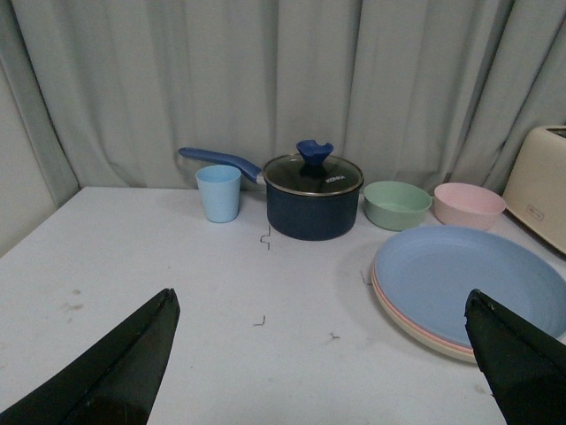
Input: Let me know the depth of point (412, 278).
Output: 48.8 centimetres.
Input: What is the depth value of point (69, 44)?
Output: 55.3 centimetres.
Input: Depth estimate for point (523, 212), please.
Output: 62.2 centimetres.
